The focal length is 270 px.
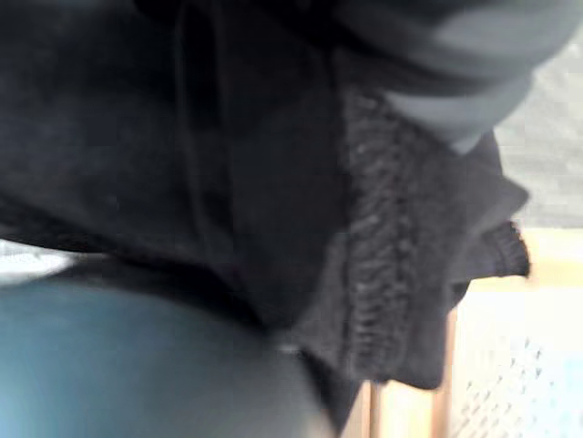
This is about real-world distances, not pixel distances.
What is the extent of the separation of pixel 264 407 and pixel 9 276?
8.0cm

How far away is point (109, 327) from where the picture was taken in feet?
0.222

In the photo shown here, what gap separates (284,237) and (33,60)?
0.229 ft

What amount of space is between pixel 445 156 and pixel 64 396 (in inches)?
3.80

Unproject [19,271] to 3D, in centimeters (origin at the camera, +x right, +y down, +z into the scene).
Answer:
(-8.1, 1.3, 8.0)

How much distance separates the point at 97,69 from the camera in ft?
0.209

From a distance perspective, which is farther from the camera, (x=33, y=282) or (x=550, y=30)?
(x=33, y=282)

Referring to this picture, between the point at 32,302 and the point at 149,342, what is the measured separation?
0.115 feet

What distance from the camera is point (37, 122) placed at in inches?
2.52

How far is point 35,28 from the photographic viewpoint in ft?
0.195

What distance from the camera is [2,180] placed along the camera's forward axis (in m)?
0.065

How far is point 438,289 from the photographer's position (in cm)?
6.3

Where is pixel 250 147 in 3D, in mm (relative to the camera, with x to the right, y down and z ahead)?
(-10, -17, 58)

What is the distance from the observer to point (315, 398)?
7.4 cm

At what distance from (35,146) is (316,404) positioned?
9.4cm

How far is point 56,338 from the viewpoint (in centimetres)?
6.4

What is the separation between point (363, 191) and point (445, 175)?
0.072 ft

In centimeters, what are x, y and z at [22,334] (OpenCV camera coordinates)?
(-6.5, 2.5, 6.4)

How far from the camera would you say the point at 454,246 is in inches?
2.53
